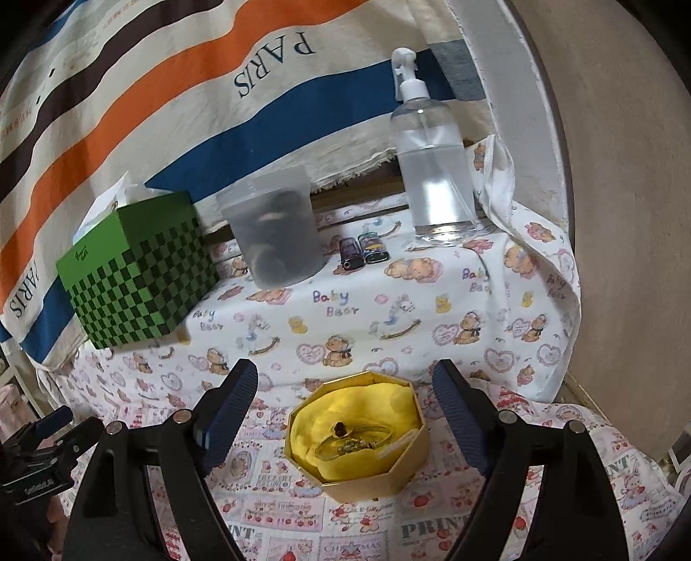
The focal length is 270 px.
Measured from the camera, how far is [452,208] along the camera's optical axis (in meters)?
0.24

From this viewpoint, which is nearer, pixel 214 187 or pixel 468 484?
pixel 468 484

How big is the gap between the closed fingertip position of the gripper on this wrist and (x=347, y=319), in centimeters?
10.4

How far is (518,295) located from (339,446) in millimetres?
220

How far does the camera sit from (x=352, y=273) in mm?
229

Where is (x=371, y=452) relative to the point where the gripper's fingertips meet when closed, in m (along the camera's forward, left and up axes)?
(0.026, -0.016, -0.073)

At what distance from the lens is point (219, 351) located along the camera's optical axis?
249 millimetres

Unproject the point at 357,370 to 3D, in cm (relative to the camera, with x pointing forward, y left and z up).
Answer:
(25.6, -1.2, -8.0)

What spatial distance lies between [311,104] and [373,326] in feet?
0.76

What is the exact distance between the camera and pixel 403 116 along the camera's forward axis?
0.694ft

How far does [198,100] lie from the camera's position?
0.709 feet

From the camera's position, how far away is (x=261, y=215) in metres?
0.22

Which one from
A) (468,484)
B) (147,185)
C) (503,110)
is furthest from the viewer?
(147,185)

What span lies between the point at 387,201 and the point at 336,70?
16.9 centimetres

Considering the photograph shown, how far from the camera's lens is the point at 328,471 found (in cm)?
16.2

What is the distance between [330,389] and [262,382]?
0.07 meters

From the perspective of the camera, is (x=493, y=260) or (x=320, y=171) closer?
(x=493, y=260)

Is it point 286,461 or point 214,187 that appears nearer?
point 286,461

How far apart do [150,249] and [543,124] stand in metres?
0.41

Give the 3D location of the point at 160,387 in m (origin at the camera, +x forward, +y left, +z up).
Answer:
(0.281, 0.254, -0.133)

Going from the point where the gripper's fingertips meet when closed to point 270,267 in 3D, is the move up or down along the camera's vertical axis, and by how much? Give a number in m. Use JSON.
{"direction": "up", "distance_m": 0.058}

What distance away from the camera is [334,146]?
245 millimetres

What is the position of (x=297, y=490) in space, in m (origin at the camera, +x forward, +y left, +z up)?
(0.183, 0.042, -0.177)

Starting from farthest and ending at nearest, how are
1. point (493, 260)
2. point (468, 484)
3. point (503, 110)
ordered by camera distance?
1. point (503, 110)
2. point (493, 260)
3. point (468, 484)

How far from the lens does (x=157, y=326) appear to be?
8.34 inches

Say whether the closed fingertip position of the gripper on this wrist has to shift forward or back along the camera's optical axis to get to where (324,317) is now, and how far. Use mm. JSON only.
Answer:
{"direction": "forward", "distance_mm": 102}

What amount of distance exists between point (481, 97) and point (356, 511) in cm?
37.6
